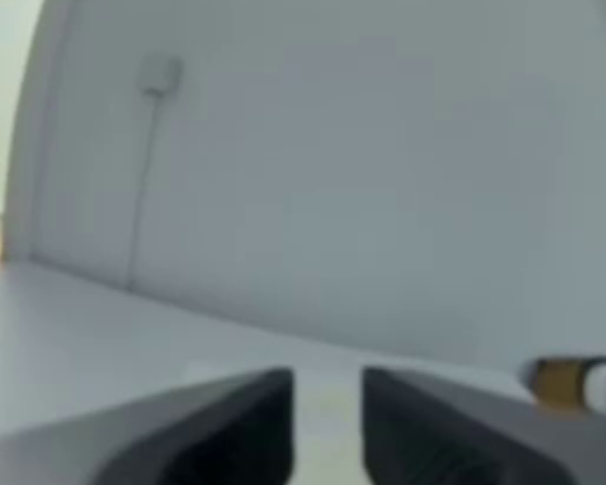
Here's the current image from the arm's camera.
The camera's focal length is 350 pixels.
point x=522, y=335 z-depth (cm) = 85.0
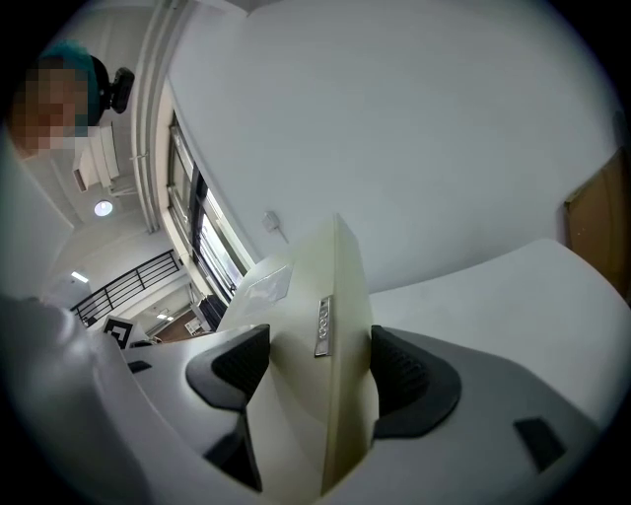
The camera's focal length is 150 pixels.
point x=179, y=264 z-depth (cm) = 378.6
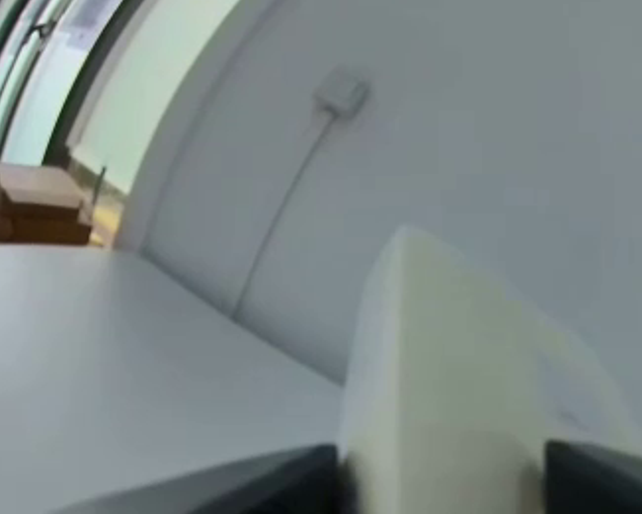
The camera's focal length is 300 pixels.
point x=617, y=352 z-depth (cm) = 43.5
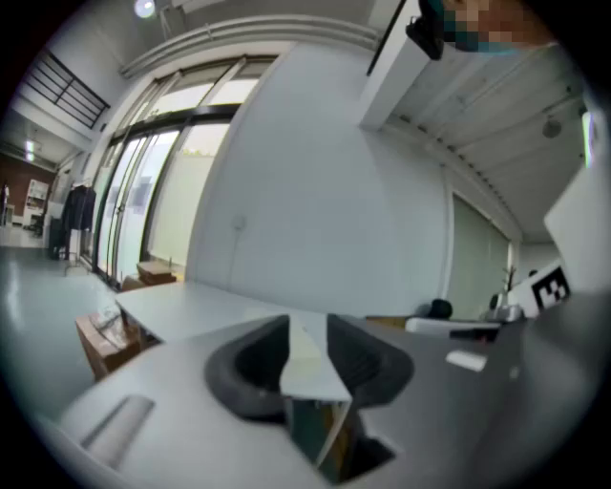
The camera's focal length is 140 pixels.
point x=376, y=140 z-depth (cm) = 114.5
